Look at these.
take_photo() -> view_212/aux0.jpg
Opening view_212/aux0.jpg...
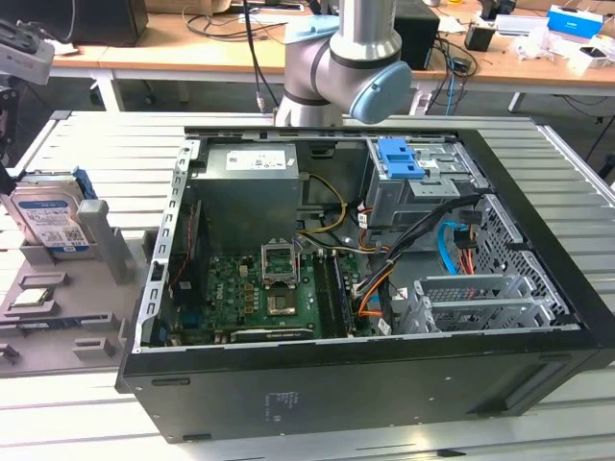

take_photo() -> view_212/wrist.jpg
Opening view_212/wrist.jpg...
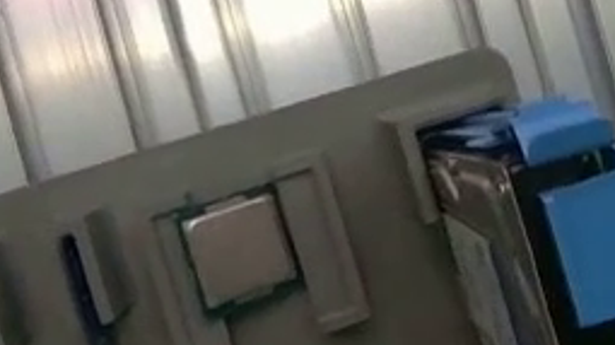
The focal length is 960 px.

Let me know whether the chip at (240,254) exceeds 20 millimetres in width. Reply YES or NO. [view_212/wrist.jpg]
YES
